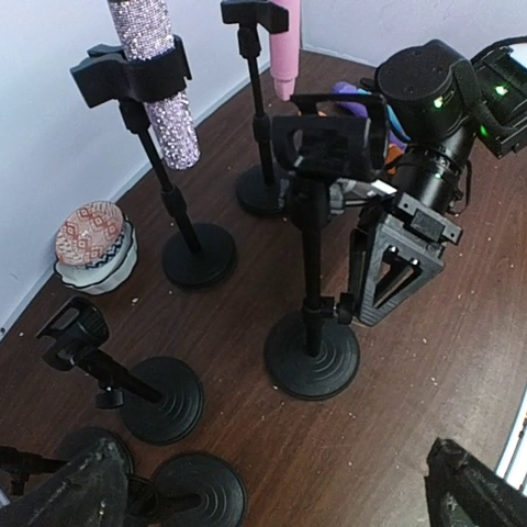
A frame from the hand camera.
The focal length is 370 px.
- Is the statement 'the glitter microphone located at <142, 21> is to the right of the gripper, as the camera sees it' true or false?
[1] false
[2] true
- 1
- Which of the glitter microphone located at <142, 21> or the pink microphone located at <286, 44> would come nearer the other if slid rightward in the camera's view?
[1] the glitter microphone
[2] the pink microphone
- 1
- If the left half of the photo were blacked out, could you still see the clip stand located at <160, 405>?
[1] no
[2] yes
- 1
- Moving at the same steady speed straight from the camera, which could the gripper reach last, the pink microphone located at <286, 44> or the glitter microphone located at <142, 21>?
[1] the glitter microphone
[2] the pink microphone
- 2
